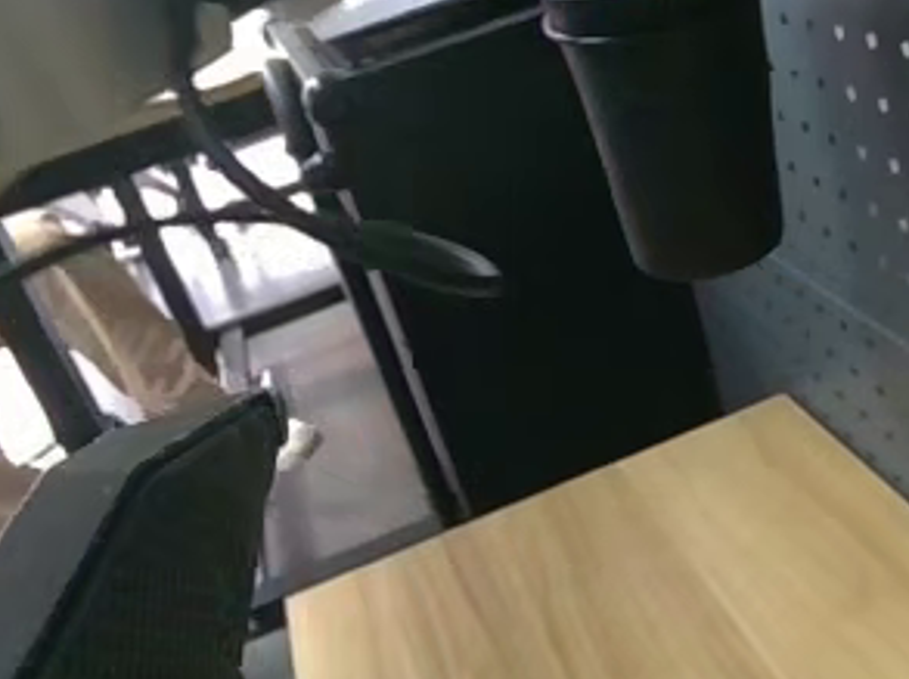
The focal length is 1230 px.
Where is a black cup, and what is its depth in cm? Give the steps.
Location: (668, 57)
Edges: (590, 120), (769, 104)
Size in the image = sqrt((769 - 590)^2 + (120 - 104)^2) = 180 px
Actual size ≈ 6.4 cm
Depth = focal length * actual size / size in the image = 1230 * 6.4 / 180 = 43.7 cm
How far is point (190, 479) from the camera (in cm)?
8.4
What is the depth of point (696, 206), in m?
0.436
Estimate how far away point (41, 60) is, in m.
0.257
